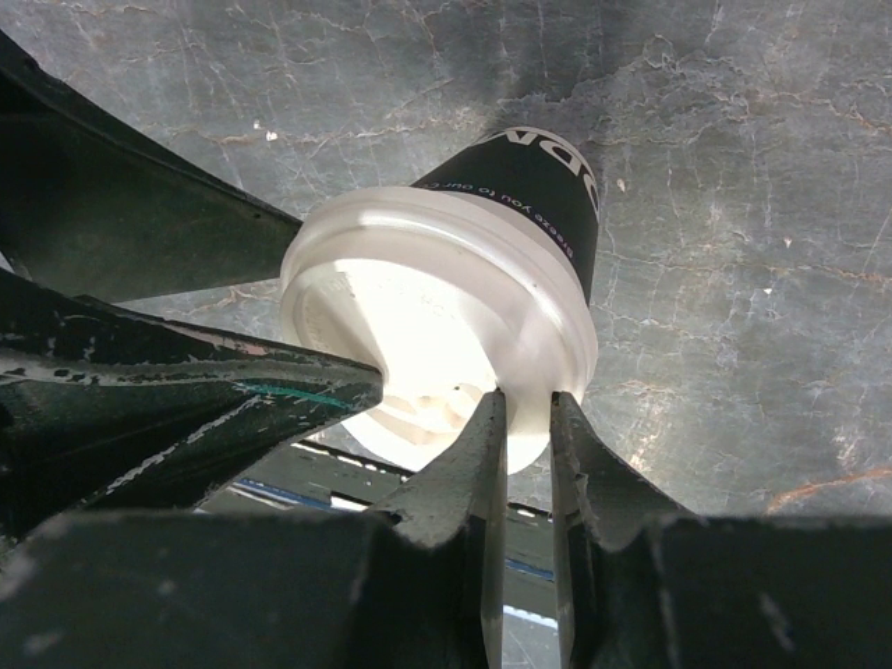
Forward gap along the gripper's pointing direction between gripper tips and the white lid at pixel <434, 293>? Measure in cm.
1.1

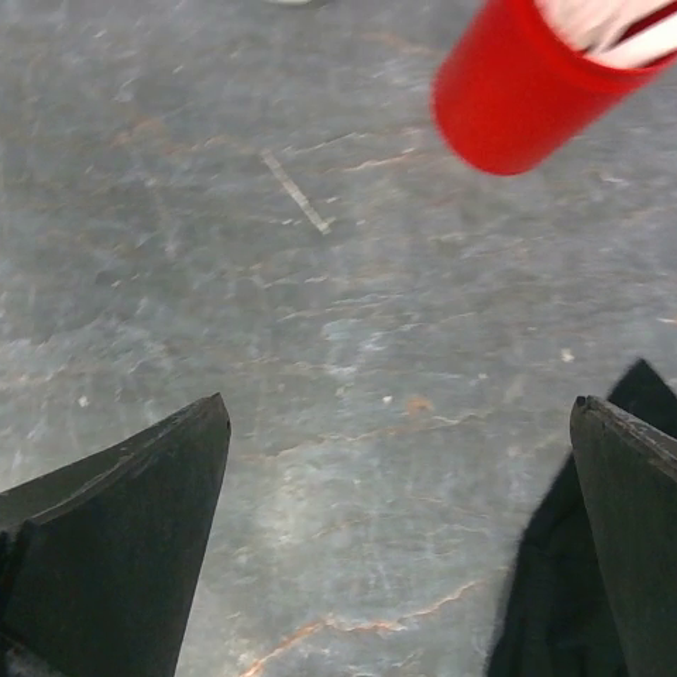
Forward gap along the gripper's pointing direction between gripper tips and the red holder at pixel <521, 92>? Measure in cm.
25.9

